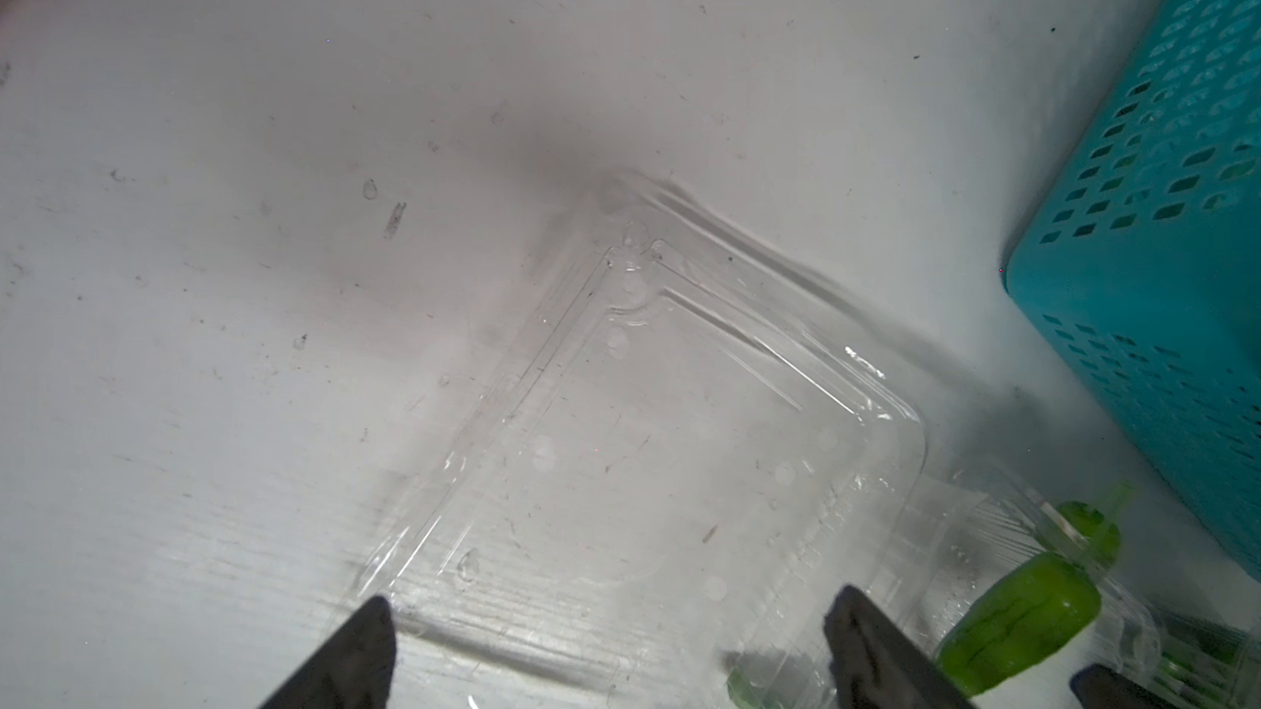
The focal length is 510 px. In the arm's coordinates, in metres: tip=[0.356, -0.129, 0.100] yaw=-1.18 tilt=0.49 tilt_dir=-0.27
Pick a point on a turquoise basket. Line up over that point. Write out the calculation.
Turquoise basket: pixel (1170, 261)
Going straight down, the gripper lands at: (527, 465)
Offset right in the image ~ 0.198 m
Offset up in the image ~ 0.066 m
Image right, in the arm's axes = (cos(yaw), sin(yaw)) = (cos(-1.18), sin(-1.18)) = (0.381, -0.925)
Image up, in the arm's axes = (-sin(yaw), cos(yaw)) = (0.925, 0.381)
Move = offset right * image right + offset up * image up = 0.198 * (0.381, -0.925) + 0.066 * (0.925, 0.381) = (0.136, -0.158) m
Goal = tip + move = (0.356, -0.129) + (0.136, -0.158) = (0.492, -0.287) m
Distance to move = sqrt(0.136**2 + (-0.158)**2) = 0.208 m
Lined up already (within 0.02 m)? 0.208 >= 0.02, so no
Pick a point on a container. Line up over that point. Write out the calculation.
Container: pixel (673, 481)
Going straight down, the gripper lands at: (527, 465)
Offset right in the image ~ 0.055 m
Offset up in the image ~ -0.011 m
Image right, in the arm's axes = (cos(yaw), sin(yaw)) = (cos(-1.18), sin(-1.18)) = (0.381, -0.925)
Image up, in the arm's axes = (-sin(yaw), cos(yaw)) = (0.925, 0.381)
Move = offset right * image right + offset up * image up = 0.055 * (0.381, -0.925) + (-0.011) * (0.925, 0.381) = (0.011, -0.055) m
Goal = tip + move = (0.356, -0.129) + (0.011, -0.055) = (0.367, -0.184) m
Distance to move = sqrt(0.011**2 + (-0.055)**2) = 0.056 m
Lined up already (within 0.02 m)? 0.056 >= 0.02, so no
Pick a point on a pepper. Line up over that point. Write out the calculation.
Pepper: pixel (1039, 606)
Going straight down, the gripper lands at: (527, 465)
Offset right in the image ~ 0.166 m
Offset up in the image ~ -0.045 m
Image right, in the arm's axes = (cos(yaw), sin(yaw)) = (cos(-1.18), sin(-1.18)) = (0.381, -0.925)
Image up, in the arm's axes = (-sin(yaw), cos(yaw)) = (0.925, 0.381)
Move = offset right * image right + offset up * image up = 0.166 * (0.381, -0.925) + (-0.045) * (0.925, 0.381) = (0.022, -0.171) m
Goal = tip + move = (0.356, -0.129) + (0.022, -0.171) = (0.378, -0.300) m
Distance to move = sqrt(0.022**2 + (-0.171)**2) = 0.172 m
Lined up already (within 0.02 m)? 0.172 >= 0.02, so no
